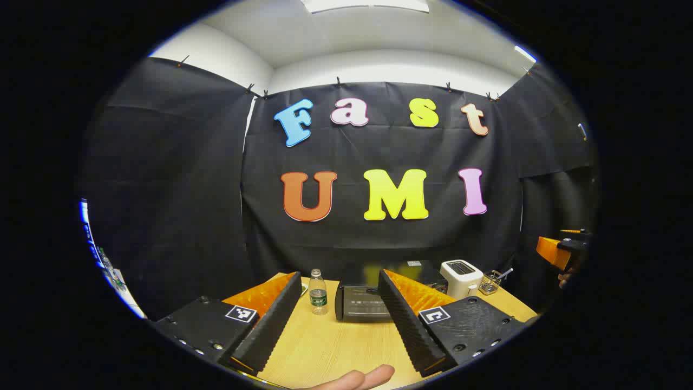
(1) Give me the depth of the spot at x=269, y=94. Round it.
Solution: It's roughly 102 cm from the lens.
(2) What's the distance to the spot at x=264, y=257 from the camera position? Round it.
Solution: 90 cm from the camera.
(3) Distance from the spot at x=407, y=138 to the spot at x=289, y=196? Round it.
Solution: Roughly 78 cm in a straight line.
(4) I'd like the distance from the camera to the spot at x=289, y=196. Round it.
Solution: 92 cm.
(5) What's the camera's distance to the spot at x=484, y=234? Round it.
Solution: I'd estimate 78 cm.
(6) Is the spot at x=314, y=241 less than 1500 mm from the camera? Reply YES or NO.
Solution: YES.
